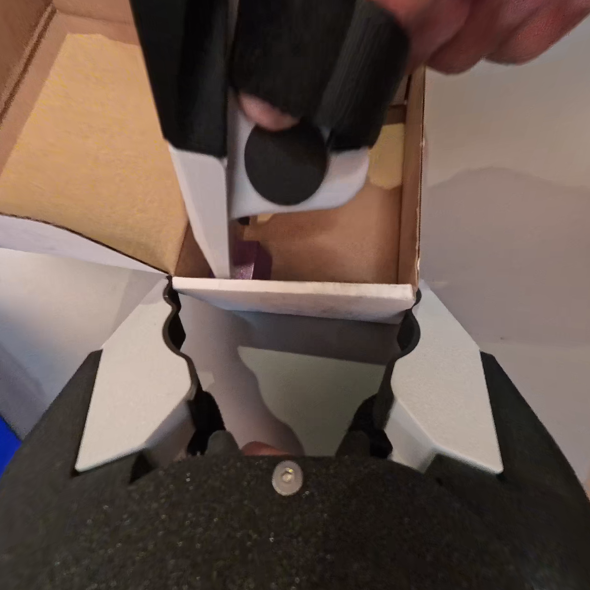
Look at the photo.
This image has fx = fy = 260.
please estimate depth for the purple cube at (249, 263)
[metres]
0.141 m

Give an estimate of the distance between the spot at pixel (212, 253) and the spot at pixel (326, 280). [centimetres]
7.4 cm

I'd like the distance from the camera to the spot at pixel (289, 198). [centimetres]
8.9 cm

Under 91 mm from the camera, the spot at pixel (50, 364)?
No

